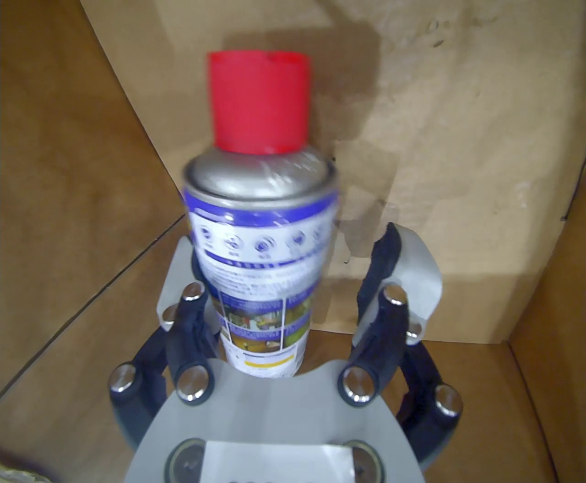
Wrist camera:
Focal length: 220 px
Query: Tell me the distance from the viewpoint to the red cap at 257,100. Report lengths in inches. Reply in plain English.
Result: Looking through the camera, the red cap at 257,100 is about 2.5in away.
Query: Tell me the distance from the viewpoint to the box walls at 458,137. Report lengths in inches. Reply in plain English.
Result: Looking through the camera, the box walls at 458,137 is about 3.5in away.
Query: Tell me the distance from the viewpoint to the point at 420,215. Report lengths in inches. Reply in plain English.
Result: Looking through the camera, the point at 420,215 is about 4.5in away.
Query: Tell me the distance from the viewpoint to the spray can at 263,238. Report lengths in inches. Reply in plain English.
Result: Looking through the camera, the spray can at 263,238 is about 2.7in away.
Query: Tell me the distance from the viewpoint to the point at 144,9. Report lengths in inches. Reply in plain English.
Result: Looking through the camera, the point at 144,9 is about 3.5in away.
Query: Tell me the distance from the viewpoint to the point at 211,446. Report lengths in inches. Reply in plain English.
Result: Looking through the camera, the point at 211,446 is about 1.7in away.
